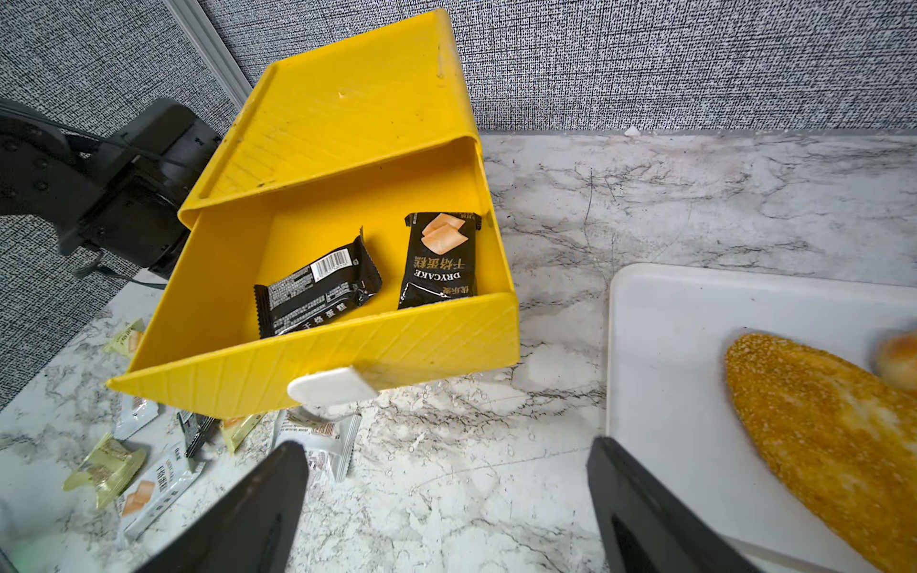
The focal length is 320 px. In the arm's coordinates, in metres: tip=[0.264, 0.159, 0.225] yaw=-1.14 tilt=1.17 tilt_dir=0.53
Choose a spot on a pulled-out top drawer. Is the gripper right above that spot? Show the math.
Pulled-out top drawer: at (347, 347)
Going straight down, the gripper lands at: (507, 526)
Offset right in the image ≈ -0.048 m
Offset up in the image ≈ 0.046 m
Image right, in the arm's axes = (cos(yaw), sin(yaw)) = (cos(-1.14), sin(-1.14)) = (0.418, -0.909)
Image up, in the arm's axes = (-sin(yaw), cos(yaw)) = (0.909, 0.418)
Move = offset right × image right + offset up × image up = -0.048 × (0.418, -0.909) + 0.046 × (0.909, 0.418) = (0.022, 0.063) m
Goal = tip + move = (0.264, 0.159) + (0.022, 0.063) = (0.286, 0.222) m
Length of the move = √(0.022² + 0.063²) = 0.067 m
Lined up (within 0.02 m)? 0.067 ≥ 0.02, so no
